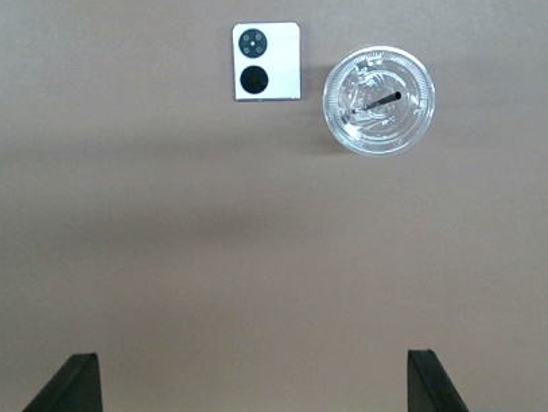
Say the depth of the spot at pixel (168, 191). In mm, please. 639 millimetres
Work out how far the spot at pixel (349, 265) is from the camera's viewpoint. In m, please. 0.649 metres
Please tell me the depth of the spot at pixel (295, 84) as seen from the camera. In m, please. 0.583 metres
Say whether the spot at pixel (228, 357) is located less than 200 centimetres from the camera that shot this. yep
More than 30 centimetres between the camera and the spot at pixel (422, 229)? yep
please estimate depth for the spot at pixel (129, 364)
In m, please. 0.711 metres
